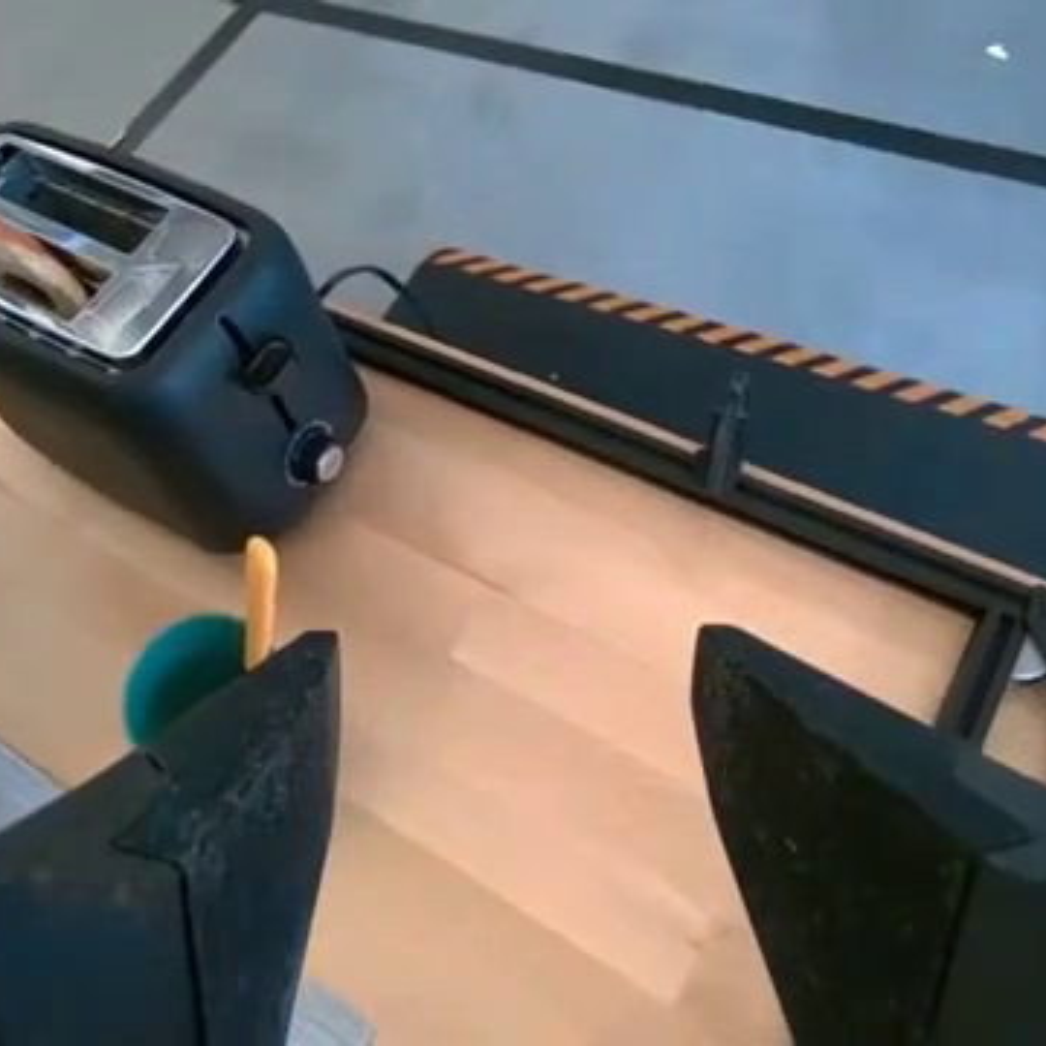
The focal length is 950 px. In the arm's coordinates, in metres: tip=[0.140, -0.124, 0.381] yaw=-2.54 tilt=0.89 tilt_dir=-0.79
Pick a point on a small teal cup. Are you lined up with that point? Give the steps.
Small teal cup: pixel (187, 663)
Where the gripper would land if lowered vertically: (626, 959)
Error right in the image ≈ -0.195 m
Error up in the image ≈ 0.128 m
Image right, in the arm's axes = (cos(yaw), sin(yaw)) = (cos(-2.54), sin(-2.54)) = (-0.824, -0.566)
Image up, in the arm's axes = (-sin(yaw), cos(yaw)) = (0.566, -0.824)
Move = error right · image right + error up · image up = -0.195 · (-0.824, -0.566) + 0.128 · (0.566, -0.824) = (0.233, 0.005) m
New position = tip + move = (0.140, -0.124) + (0.233, 0.005) = (0.373, -0.119) m
Distance to move = √(0.233² + 0.005²) = 0.233 m
Lined up (within 0.02 m)? 0.233 ≥ 0.02, so no
